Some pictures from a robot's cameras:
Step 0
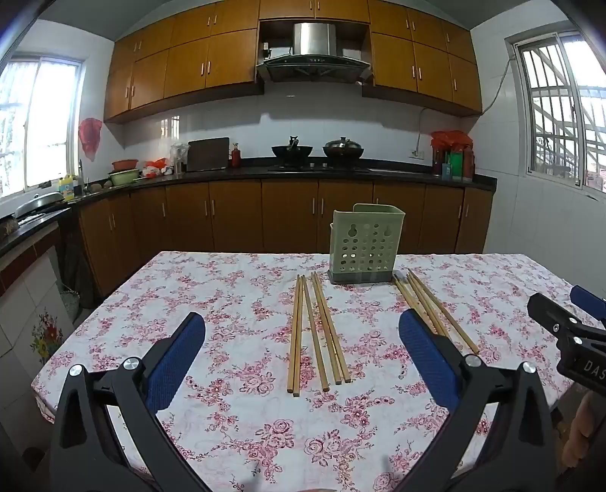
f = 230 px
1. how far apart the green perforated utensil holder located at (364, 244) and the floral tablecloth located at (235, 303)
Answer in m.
0.251 m.
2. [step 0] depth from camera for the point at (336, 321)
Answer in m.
0.340 m.
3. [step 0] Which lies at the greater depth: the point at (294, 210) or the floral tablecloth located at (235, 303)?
The point at (294, 210).
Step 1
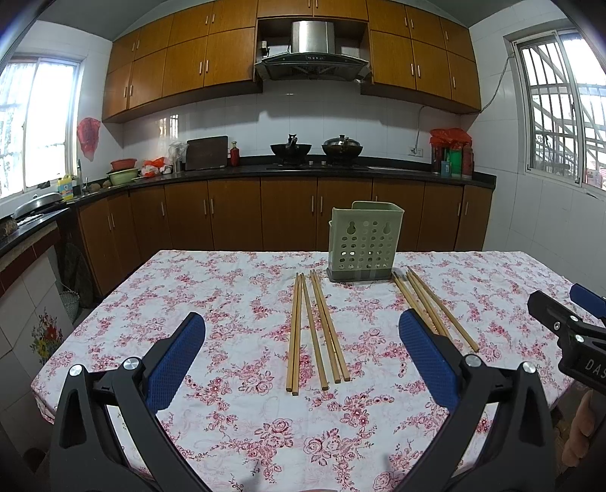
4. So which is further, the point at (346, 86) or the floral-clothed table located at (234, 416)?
The point at (346, 86).
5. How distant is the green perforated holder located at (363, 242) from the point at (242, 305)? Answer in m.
0.240 m.
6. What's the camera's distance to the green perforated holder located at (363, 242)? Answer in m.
0.416 m.
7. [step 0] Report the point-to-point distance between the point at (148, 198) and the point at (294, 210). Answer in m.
1.166 m.
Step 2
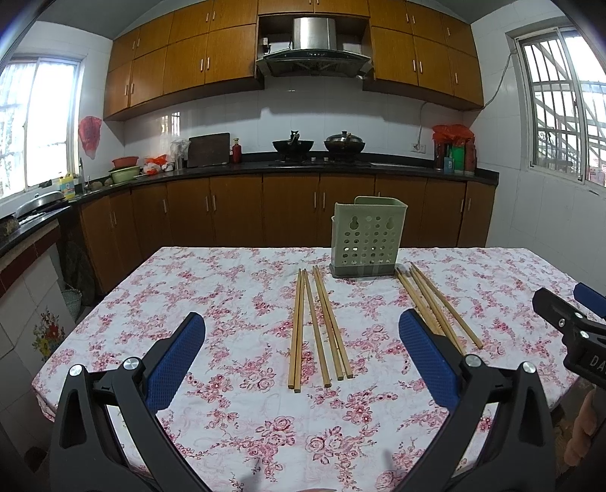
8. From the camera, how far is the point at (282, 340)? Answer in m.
0.288 m.
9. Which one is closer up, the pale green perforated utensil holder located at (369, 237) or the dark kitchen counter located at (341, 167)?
The pale green perforated utensil holder.
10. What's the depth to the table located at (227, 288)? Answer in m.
0.401 m.
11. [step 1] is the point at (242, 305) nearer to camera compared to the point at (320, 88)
Yes.
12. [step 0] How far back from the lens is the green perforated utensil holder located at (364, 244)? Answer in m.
0.417 m.
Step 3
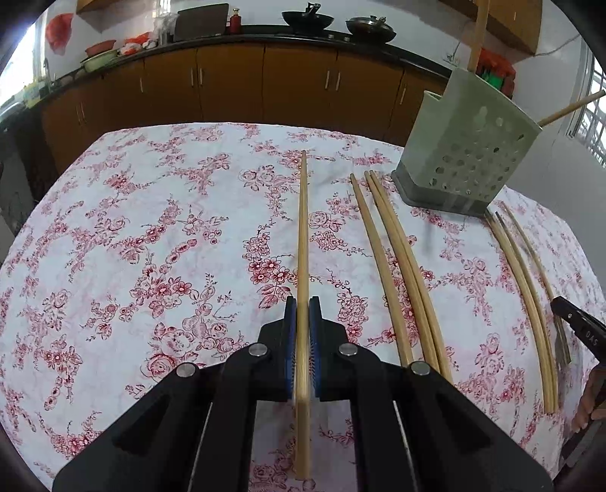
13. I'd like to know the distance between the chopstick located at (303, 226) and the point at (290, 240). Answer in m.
0.014 m.
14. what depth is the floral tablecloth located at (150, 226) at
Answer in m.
0.153 m.
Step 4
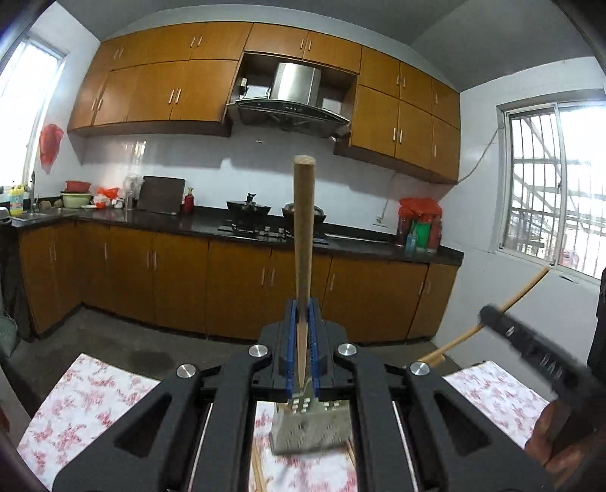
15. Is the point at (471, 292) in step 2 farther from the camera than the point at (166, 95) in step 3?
No.
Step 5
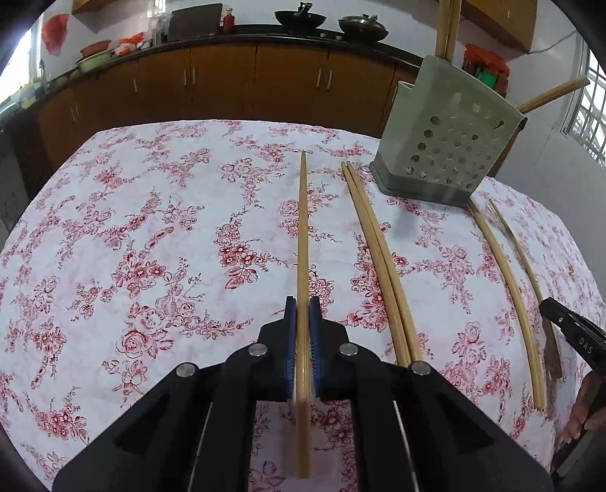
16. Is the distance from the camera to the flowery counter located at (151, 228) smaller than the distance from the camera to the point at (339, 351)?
No.
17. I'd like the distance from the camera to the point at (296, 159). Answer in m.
0.234 m.
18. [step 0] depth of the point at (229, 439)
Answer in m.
0.157 m.
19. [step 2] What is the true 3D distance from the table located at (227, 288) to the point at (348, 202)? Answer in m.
1.302 m.
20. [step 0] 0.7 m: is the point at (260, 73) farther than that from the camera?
Yes.
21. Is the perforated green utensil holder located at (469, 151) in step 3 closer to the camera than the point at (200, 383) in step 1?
Yes.
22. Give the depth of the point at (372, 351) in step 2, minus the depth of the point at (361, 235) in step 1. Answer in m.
-0.143 m.
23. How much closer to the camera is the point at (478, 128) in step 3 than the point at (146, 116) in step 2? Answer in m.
1.644 m.
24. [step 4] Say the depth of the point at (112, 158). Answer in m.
1.546 m.
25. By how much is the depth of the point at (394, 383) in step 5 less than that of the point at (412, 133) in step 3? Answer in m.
0.132 m.
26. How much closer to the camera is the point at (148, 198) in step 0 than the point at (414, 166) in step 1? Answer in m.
0.456 m.
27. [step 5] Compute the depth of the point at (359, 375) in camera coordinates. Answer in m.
0.063 m.
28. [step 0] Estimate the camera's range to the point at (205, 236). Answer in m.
1.643 m.
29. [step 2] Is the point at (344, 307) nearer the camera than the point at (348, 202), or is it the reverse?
The point at (344, 307).
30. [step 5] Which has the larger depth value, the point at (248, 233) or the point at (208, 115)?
The point at (208, 115).
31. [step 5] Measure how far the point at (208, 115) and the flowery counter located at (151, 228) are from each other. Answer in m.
1.352 m.
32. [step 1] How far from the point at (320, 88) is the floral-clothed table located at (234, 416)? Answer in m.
2.248 m.
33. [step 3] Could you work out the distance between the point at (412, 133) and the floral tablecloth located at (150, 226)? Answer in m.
0.251 m.
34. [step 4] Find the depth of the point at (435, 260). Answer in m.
1.640 m.
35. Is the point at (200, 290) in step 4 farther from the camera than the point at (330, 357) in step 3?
Yes.
